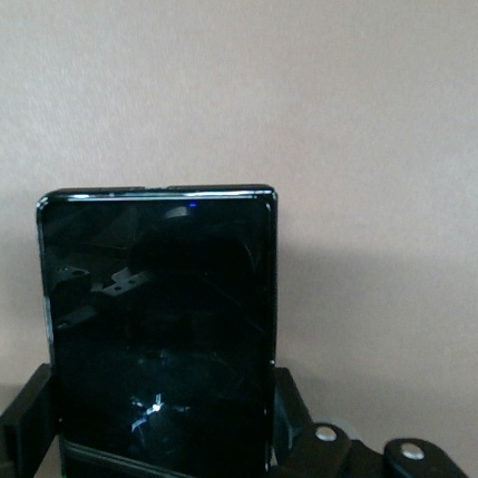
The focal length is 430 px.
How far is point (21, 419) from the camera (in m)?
0.12
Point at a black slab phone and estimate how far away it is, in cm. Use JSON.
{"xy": [159, 282], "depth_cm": 12.4}
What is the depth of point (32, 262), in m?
0.15
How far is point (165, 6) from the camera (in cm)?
15.1
